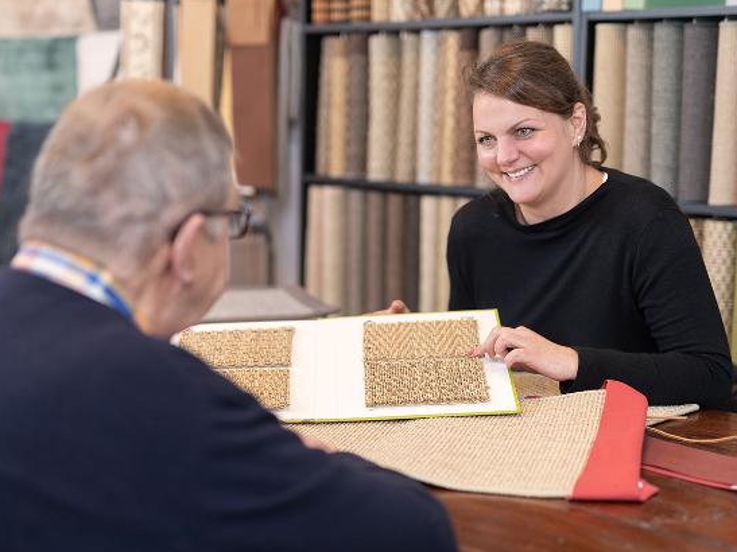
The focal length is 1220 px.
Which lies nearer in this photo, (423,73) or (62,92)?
(423,73)

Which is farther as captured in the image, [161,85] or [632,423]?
[632,423]

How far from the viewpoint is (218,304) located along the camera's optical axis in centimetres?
353

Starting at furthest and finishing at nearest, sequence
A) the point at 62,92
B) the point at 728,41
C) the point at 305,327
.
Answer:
the point at 62,92 → the point at 728,41 → the point at 305,327

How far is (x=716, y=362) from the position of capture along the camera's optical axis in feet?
6.86

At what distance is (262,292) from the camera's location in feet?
12.1

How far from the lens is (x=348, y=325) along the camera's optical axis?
207 cm

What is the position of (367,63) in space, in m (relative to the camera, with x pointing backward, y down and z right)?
(-4.21, -0.73, 0.00)

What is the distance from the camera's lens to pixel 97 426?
3.58 feet

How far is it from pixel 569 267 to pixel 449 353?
0.59m

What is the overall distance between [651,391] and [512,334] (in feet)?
0.85

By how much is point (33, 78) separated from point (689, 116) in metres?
2.65

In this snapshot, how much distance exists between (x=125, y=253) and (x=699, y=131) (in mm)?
2445

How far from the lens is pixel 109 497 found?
3.58 feet

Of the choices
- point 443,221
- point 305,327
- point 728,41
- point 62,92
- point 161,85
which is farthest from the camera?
point 62,92

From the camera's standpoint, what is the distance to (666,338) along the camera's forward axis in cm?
217

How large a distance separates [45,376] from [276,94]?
3523 millimetres

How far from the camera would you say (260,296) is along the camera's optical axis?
365cm

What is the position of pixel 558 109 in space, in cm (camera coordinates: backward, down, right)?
(-238, -32, 37)

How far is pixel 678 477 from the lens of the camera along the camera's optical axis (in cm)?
160

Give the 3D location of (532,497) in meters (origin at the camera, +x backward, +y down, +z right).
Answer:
(-1.50, 0.27, 0.20)

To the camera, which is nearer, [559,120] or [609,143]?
[559,120]

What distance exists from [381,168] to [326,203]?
0.27 metres
